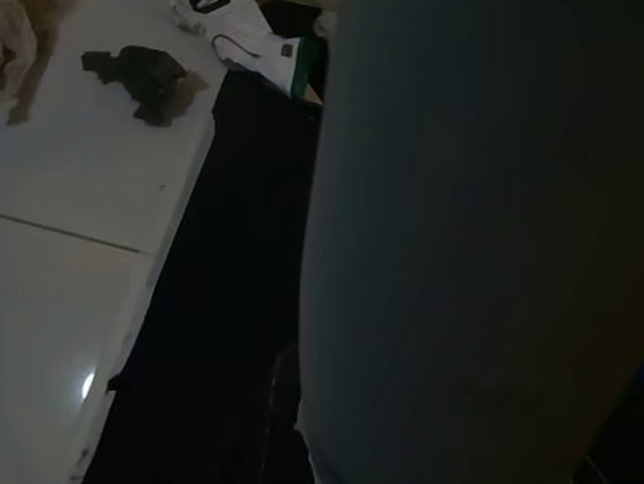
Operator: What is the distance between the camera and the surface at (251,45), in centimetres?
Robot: 75.1 centimeters.
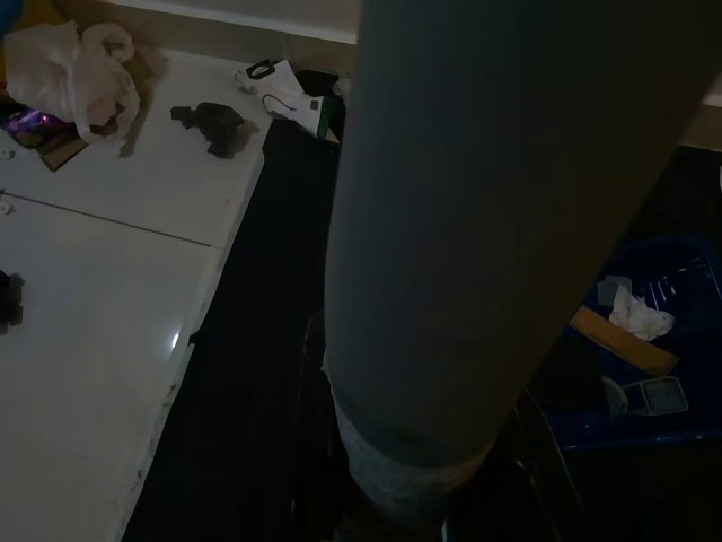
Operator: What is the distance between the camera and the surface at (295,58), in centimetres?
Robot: 75.7 centimeters.
